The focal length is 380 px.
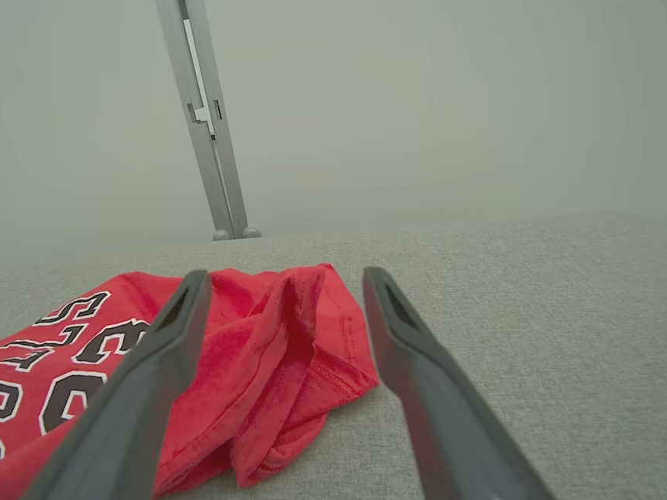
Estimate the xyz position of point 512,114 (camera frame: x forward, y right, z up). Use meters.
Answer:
(0.702, 0.304, 0.235)

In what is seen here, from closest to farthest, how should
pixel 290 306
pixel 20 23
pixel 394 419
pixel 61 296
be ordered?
pixel 290 306 < pixel 394 419 < pixel 61 296 < pixel 20 23

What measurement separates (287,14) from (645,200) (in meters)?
0.744

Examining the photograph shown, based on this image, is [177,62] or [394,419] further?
[177,62]

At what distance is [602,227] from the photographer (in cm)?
43.1

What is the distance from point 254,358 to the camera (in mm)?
197

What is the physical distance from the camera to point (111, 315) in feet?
0.859

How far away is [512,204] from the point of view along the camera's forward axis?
30.87 inches

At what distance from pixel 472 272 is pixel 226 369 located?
0.799 feet

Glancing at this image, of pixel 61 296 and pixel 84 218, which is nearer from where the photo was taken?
pixel 61 296

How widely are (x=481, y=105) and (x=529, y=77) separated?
0.272 feet

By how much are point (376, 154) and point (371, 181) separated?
52mm

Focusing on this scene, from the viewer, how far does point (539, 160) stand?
745 mm

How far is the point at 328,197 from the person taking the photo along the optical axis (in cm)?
76.1

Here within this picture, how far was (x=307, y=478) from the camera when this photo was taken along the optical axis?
19.7 cm

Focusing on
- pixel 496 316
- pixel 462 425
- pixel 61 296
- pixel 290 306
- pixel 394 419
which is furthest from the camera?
pixel 61 296

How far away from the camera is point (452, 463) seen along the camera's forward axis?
0.208 ft

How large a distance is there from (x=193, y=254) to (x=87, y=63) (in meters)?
0.483

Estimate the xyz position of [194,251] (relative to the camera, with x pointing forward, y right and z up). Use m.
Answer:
(0.435, -0.167, -0.002)

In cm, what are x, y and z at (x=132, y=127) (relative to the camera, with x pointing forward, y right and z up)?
(67.4, -38.4, 23.7)

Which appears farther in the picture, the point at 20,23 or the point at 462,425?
the point at 20,23

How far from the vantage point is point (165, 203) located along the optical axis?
2.460ft

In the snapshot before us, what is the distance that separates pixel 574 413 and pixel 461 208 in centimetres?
59.0
